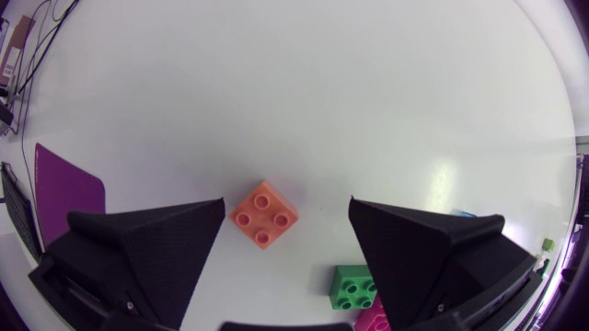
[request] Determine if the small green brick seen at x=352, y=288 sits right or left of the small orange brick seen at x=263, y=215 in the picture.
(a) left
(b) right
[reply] (b) right
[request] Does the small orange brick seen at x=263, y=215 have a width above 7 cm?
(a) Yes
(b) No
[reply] (b) No
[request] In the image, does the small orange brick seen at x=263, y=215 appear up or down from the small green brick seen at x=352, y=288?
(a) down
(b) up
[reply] (b) up
